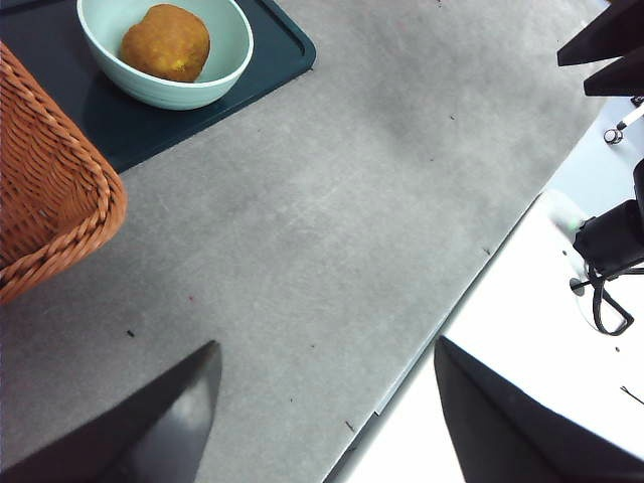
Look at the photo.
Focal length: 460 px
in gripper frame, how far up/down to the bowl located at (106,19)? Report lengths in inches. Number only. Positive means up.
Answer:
4.2
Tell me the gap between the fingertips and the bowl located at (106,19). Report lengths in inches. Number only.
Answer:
13.3
